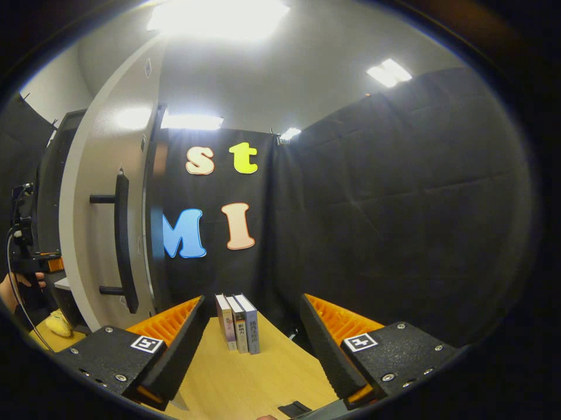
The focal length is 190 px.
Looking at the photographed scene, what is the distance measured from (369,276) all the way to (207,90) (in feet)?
8.813

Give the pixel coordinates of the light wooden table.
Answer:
(253, 379)

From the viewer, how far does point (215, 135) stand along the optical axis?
3.685 feet

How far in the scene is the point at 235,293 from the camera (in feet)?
2.988

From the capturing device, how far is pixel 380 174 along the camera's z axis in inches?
27.15

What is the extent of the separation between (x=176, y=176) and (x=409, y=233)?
1.158 meters

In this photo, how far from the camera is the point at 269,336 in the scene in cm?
60.8

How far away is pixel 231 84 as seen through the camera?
1.755 meters

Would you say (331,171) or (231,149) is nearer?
(331,171)

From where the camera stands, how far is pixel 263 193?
1139 mm

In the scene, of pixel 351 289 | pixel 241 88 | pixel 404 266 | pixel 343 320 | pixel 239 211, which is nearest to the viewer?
pixel 343 320

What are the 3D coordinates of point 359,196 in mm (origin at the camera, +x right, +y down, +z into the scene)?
(347, -68, 759)

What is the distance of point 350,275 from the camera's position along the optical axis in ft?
2.365

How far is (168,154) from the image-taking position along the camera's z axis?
0.920 metres

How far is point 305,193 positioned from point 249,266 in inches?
21.71

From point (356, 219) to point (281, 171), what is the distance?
62.3 centimetres

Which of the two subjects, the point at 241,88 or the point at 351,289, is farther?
the point at 241,88

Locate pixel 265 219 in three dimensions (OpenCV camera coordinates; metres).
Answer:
(-0.090, 0.065, 1.092)
